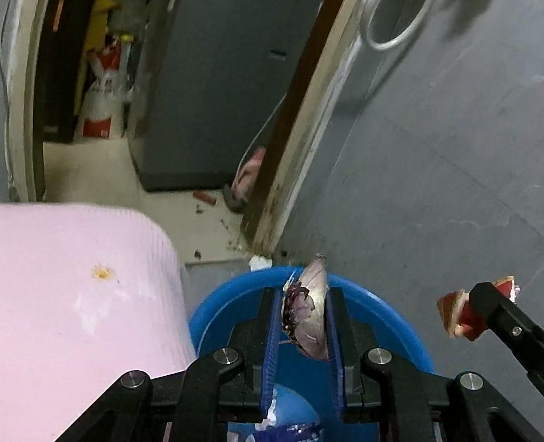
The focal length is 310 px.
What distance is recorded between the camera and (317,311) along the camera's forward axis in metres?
0.11

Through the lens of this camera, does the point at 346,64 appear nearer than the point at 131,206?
Yes

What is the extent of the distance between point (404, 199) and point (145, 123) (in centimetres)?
85.3

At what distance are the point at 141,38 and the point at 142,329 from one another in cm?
150.5

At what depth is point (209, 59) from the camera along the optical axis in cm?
87.4

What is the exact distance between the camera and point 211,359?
0.246ft

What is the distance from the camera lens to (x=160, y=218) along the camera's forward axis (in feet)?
3.35

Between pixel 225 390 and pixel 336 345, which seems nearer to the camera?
pixel 225 390

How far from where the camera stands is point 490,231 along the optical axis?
1.583 feet

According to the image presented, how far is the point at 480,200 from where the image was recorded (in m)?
0.50

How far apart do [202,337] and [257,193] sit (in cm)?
73.7

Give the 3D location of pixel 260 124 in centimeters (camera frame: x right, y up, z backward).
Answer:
(-4.7, 36.3, -112.3)

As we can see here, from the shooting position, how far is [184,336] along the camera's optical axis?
6.83 inches

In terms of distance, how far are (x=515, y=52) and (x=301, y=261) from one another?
0.87 metres

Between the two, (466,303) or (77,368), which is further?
(466,303)

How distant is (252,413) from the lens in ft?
0.21

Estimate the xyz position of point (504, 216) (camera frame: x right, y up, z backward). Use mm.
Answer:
(437, 8, -456)

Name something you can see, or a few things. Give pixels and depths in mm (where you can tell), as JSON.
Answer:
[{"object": "grey wall", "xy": [522, 132], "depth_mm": 409}, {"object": "grey cabinet", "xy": [223, 83], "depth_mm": 952}, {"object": "white cord", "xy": [398, 8]}, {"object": "blue bucket", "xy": [398, 332], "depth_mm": 332}]
